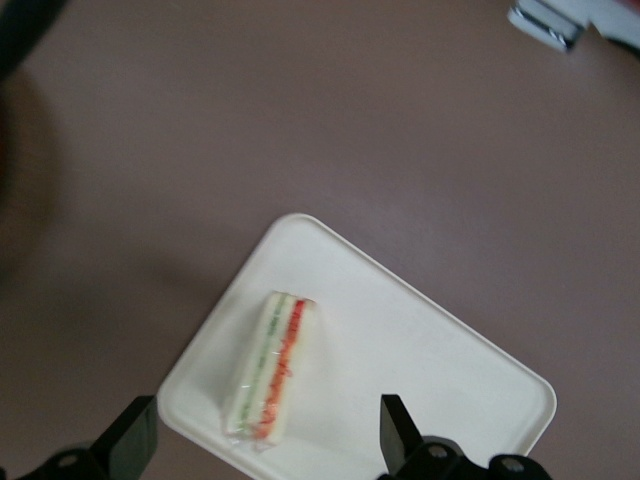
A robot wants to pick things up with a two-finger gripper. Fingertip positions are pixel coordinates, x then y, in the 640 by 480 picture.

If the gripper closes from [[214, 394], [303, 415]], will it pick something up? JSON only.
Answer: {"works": true}

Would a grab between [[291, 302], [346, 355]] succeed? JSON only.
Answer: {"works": false, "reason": "misses"}

